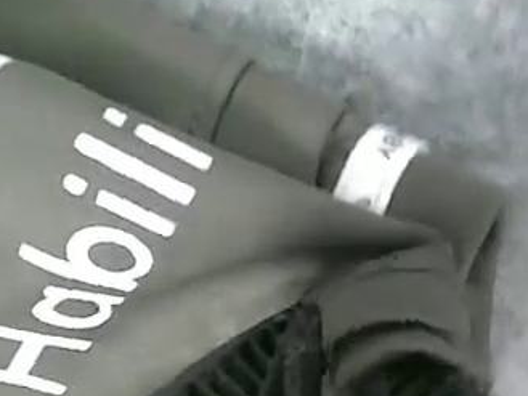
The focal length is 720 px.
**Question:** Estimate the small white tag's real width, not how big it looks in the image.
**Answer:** Around 0.4in across.

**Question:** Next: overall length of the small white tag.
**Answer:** Best guess, 0.6in.

